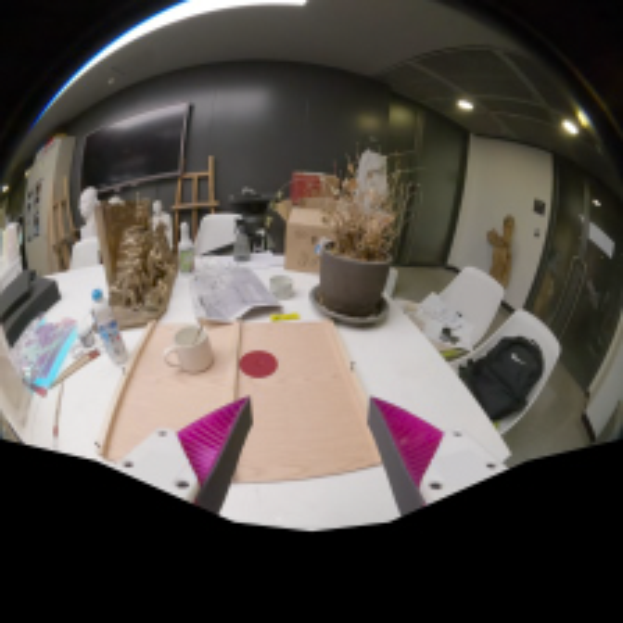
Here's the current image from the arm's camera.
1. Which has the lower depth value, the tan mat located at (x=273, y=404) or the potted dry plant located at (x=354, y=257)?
tan mat
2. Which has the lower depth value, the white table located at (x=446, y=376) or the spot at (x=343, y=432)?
spot at (x=343, y=432)
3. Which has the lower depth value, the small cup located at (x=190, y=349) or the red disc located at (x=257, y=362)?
small cup
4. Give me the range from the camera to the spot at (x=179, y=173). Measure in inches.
75.2
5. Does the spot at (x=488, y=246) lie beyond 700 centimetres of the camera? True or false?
false
